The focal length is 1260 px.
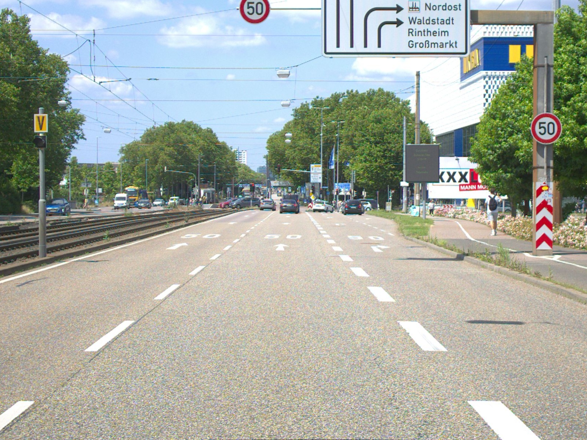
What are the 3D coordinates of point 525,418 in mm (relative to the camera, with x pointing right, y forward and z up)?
(1656, 8966, -1408)

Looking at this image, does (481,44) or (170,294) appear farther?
(481,44)

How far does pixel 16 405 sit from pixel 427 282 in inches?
573

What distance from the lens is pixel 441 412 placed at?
916 cm

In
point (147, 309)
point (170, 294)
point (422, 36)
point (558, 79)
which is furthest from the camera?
point (558, 79)

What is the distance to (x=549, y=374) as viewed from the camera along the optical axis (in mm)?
11175

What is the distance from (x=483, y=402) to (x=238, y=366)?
2.68m

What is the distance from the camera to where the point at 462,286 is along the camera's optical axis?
22.2m

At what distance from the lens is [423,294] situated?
20.4m

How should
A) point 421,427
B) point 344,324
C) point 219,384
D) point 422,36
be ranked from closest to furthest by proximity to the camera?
point 421,427 < point 219,384 < point 344,324 < point 422,36

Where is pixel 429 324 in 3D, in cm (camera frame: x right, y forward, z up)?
(168, 1551, -129)

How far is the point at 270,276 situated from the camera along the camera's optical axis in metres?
24.4

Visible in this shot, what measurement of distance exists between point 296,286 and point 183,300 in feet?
11.4

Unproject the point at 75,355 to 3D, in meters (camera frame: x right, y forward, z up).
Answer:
(-2.11, 12.19, -1.30)

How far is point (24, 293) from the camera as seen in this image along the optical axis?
769 inches

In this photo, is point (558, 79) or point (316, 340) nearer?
point (316, 340)

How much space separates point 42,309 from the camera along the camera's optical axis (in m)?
16.9

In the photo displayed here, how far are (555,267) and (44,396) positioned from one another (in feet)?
59.4

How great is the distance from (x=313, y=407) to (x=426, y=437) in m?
1.34

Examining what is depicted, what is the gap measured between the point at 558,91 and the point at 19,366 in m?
29.4

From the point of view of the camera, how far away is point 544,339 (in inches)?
557

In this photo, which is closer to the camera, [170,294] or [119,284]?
[170,294]

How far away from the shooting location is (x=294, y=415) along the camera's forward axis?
9089 mm
